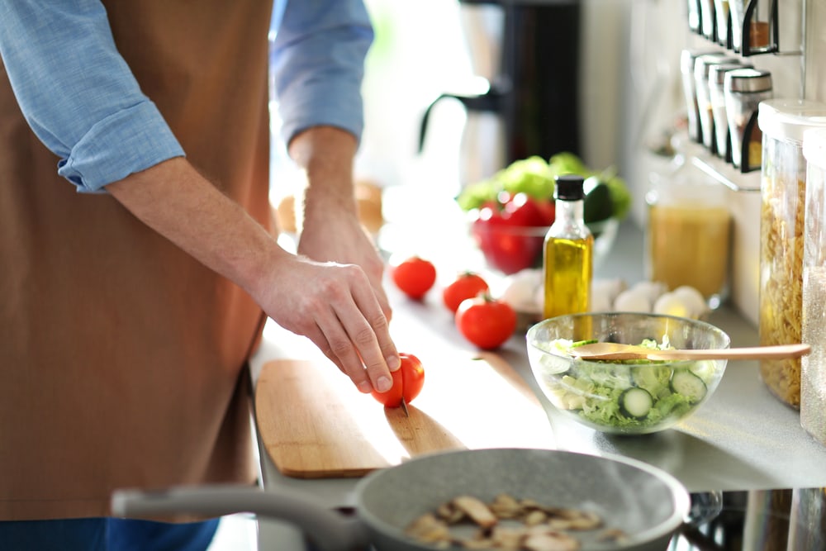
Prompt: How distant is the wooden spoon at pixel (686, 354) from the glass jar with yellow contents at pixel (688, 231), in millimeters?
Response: 635

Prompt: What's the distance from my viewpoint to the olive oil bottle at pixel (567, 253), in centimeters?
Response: 199

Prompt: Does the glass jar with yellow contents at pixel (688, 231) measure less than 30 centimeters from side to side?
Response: Yes

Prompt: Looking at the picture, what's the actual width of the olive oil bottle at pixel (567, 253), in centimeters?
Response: 6

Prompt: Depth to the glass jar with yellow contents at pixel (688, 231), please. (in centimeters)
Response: 228

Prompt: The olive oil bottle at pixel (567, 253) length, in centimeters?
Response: 18

